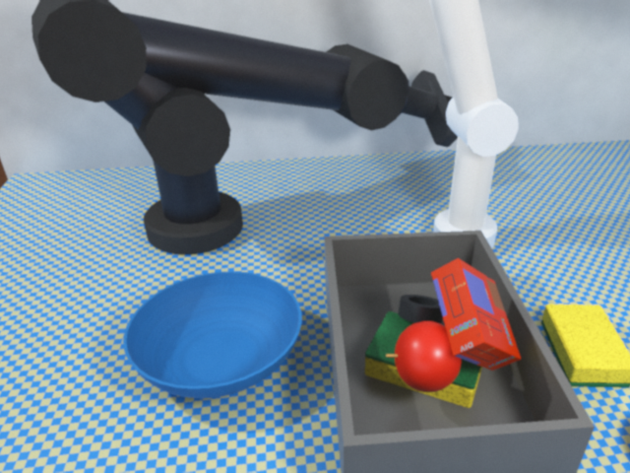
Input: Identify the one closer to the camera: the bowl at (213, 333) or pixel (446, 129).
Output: The bowl at (213, 333)
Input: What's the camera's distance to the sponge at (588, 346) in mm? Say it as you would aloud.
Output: Five hundred thirty-eight millimetres
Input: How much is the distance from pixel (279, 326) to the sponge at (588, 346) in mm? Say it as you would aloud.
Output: Three hundred thirty-six millimetres
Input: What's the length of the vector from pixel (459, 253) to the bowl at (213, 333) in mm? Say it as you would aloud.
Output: Three hundred eighteen millimetres
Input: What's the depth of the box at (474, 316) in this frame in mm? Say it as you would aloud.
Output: Four hundred fifty millimetres
